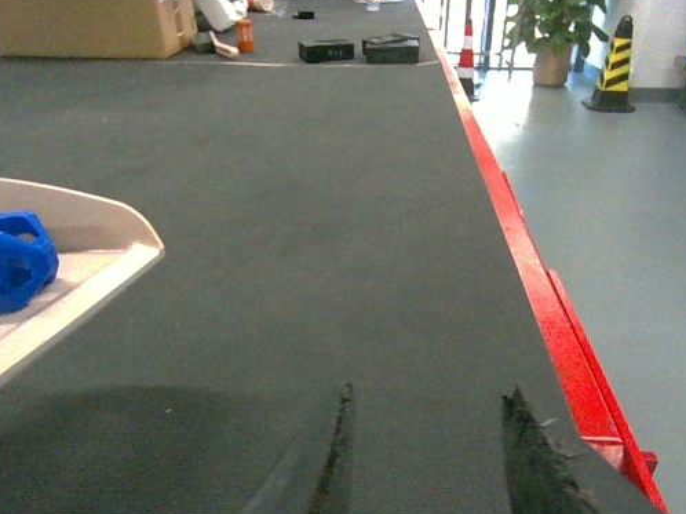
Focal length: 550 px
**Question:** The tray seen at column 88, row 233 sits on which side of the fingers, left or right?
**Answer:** left

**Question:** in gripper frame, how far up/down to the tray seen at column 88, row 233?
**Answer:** down: 8.6 cm

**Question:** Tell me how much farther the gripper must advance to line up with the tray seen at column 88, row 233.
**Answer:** about 24.5 cm

